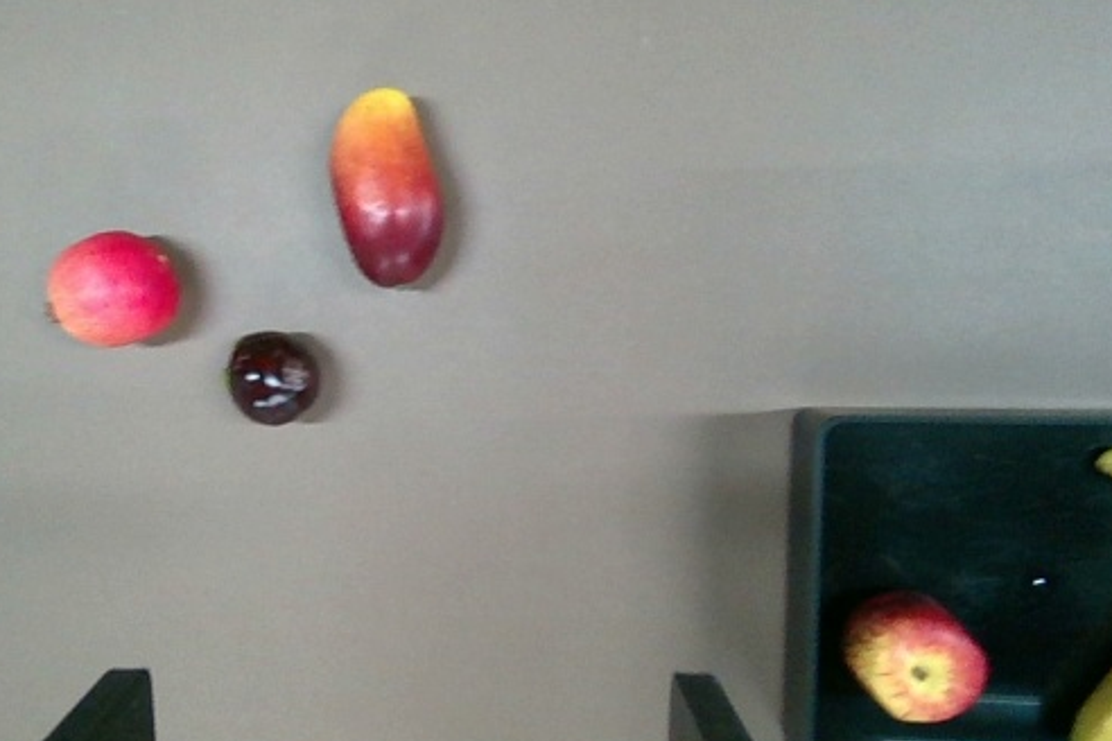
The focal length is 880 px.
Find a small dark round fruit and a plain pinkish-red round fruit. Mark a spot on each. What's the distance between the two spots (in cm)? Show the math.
Small dark round fruit: pixel (270, 367), depth ~ 55.5 cm
Plain pinkish-red round fruit: pixel (114, 292), depth ~ 55.2 cm
Offset across the image ~ 10.9 cm
Depth offset = 55.5 - 55.2 = 0.3 cm
Straight-line distance = sqrt(offset across the image**2 + depth offset**2) = sqrt(10.9**2 + 0.3**2) = 10.9 cm
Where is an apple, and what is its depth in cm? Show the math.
Pixel: (914, 658)
Edges: (872, 698), (952, 618)
Size in pixels = sqrt((952 - 872)**2 + (698 - 618)**2) = 113 px
Physical size ~ 6.5 cm
Depth = focal length * physical size / size in pixels = 880 * 6.5 / 113 = 50.6 cm
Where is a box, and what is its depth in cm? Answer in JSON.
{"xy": [984, 511], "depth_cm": 54.5}
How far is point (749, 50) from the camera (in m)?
0.54
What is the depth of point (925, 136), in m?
0.53
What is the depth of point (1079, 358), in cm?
52.8
